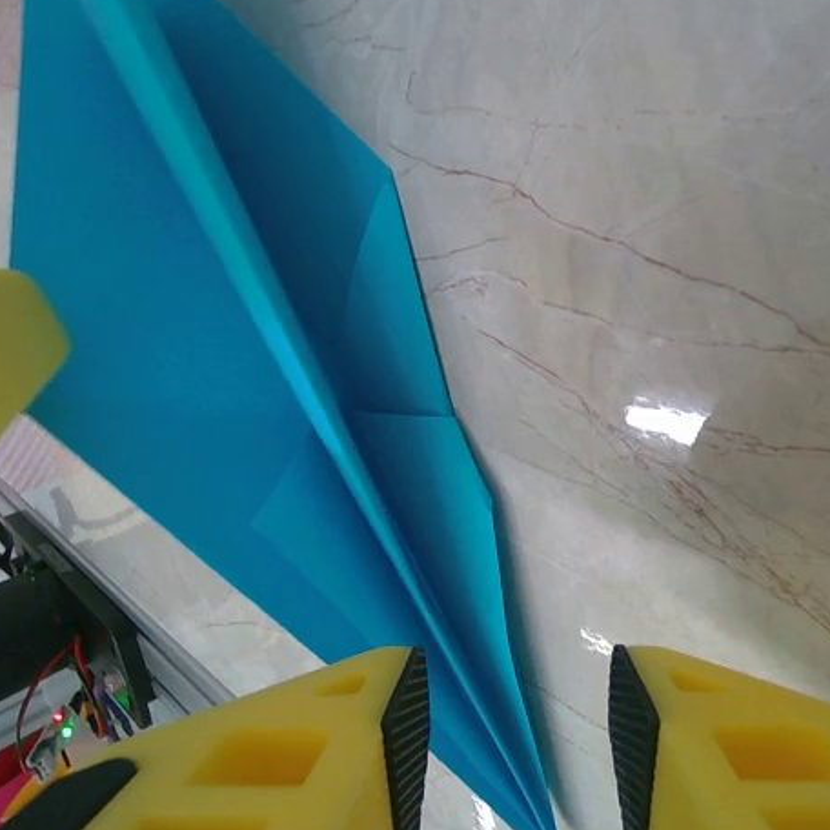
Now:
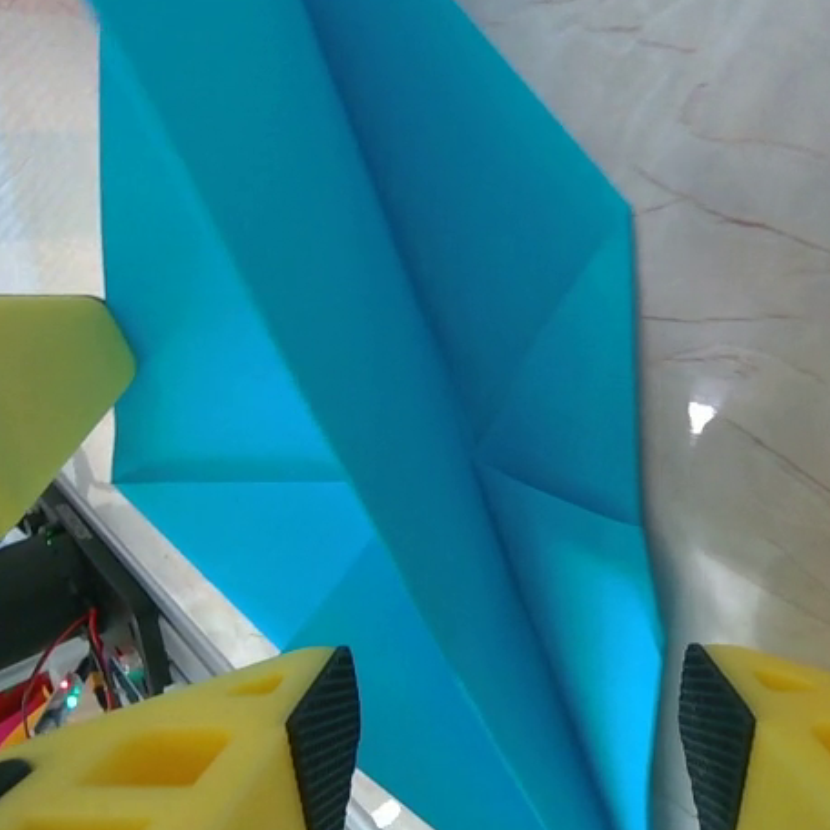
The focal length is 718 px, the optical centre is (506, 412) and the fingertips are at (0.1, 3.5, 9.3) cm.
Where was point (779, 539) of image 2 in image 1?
[529, 420]
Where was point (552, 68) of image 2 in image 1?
[324, 75]
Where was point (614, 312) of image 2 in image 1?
[399, 258]
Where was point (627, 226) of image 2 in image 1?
[394, 190]
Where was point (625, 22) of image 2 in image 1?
[361, 34]
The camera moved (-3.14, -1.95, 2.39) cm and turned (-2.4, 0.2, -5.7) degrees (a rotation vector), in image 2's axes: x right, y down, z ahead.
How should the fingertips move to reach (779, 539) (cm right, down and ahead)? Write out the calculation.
Same point in image 1: (529, 420)
Lens distortion: small
With the camera's turn undone = (529, 420) rotated by (2.4, -0.2, 5.7) degrees = (527, 392)
Parallax in x = 527 - 779 = -252 px
Pixels from centre = 527 - 506 = 21 px
Depth = (focal length * move right - pixels from centre * move ahead) / parallax = (718 * (-3.14) - 21 * 2.39) / (-252) = (-2254.52 - 50.19) / (-252) = -2304.71 / (-252) = 9.1 cm
Right of the camera = (x - centre x) * depth / focal length = (779 - 506) * 9.1 / 718 = 3.5 cm
Down from the camera = (y - centre y) * depth / focal length = (539 - 412) * 9.1 / 718 = 1.6 cm
From the fingertips = (right, down, depth) - fingertips = (3.5, 1.6, 9.1) - (0.1, 3.5, 9.3) = (3.4, -1.9, -0.2) cm
Is that point where the fingertips would close? maybe
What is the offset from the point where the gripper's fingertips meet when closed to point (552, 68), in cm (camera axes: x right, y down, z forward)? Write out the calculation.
Same point in image 1: (324, 75)
Lens distortion: small
With the camera's turn undone = (324, 75) rotated by (2.4, -0.2, 5.7) degrees = (354, 20)
Parallax in x = 354 - 552 = -198 px
Pixels from centre = 354 - 506 = -152 px
Depth = (focal length * move right - pixels from centre * move ahead) / parallax = (718 * (-3.14) - (-152) * 2.39) / (-198) = (-2254.52 - (-363.28)) / (-198) = -1891.24 / (-198) = 9.6 cm
Right of the camera = (x - centre x) * depth / focal length = (552 - 506) * 9.6 / 718 = 0.6 cm
Down from the camera = (y - centre y) * depth / focal length = (68 - 412) * 9.6 / 718 = -4.6 cm
From the fingertips = (right, down, depth) - fingertips = (0.6, -4.6, 9.6) - (0.1, 3.5, 9.3) = (0.5, -8.1, 0.3) cm
Is that point where the fingertips would close? no
